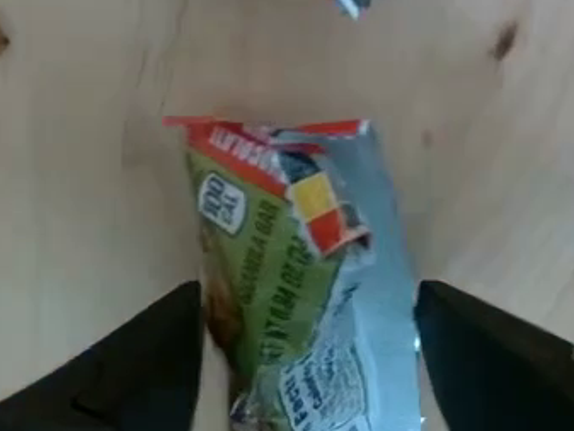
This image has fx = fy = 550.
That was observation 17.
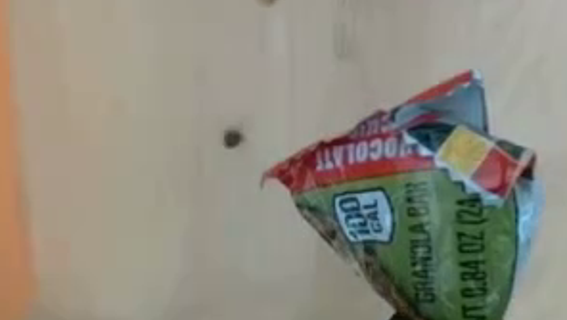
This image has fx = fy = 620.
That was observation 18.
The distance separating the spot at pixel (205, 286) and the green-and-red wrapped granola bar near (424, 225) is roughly 20 cm.
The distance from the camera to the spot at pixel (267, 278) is 26 cm.
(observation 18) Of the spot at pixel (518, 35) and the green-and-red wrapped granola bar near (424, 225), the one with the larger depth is the spot at pixel (518, 35).
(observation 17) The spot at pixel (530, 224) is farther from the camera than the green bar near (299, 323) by 3 cm.
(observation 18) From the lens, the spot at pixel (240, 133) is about 24 cm away.
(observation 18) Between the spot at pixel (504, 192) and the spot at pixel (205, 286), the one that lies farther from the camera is the spot at pixel (205, 286).
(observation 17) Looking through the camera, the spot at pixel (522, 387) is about 7 cm away.
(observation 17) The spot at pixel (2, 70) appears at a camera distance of 9 cm.
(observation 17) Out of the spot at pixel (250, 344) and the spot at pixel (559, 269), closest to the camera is the spot at pixel (250, 344).
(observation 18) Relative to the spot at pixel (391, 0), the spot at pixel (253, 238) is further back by 4 cm.
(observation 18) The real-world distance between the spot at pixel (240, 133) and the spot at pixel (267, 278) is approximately 7 cm.
